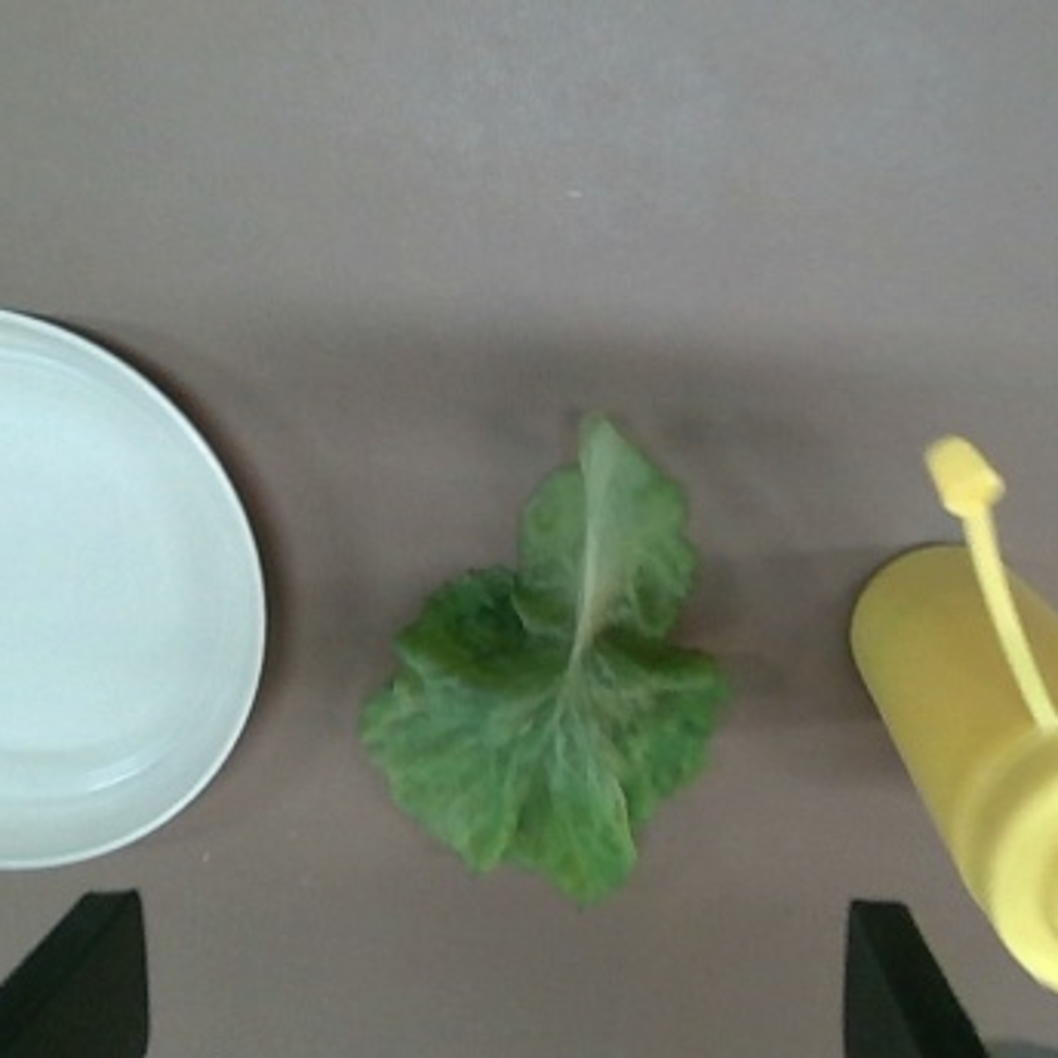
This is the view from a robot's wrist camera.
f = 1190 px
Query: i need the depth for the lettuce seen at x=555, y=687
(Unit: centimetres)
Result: About 40.4 centimetres from the camera.
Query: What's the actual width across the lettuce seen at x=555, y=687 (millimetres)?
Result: Maybe 140 millimetres.
